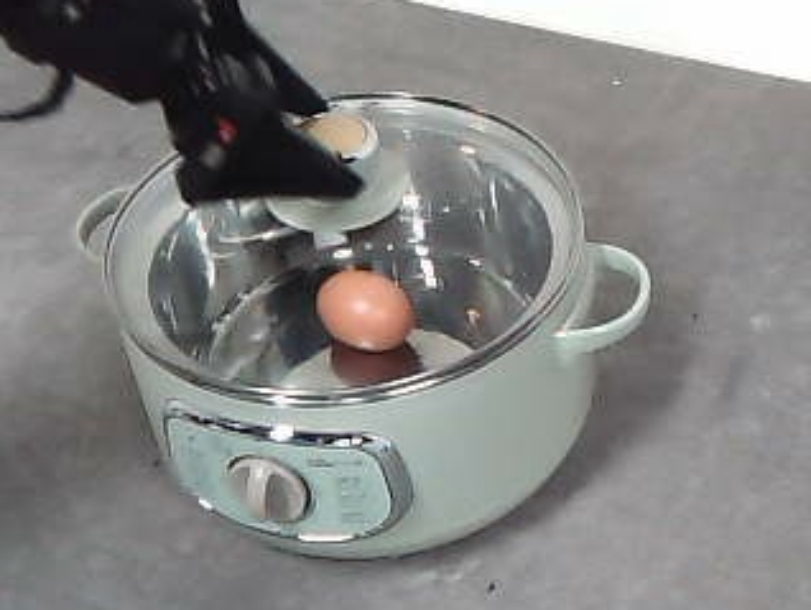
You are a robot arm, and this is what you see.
**If fog creeps into the image from the bottom edge, which of the lid near <465, 213> or the egg near <363, 307> is swallowed first?**
The egg

**If the lid near <465, 213> slid steadily rightward across the picture while the knob near <274, 488> stayed put, would their side-to-side gap shrink at first?**
No

**After mirroring the image top-to-bottom, which would appear higher, the lid near <465, 213> or the egg near <363, 307>?**
The egg

**To reach the lid near <465, 213> starting at the knob near <274, 488>, which would be the wrong way to move in the image, right or left?**
Left

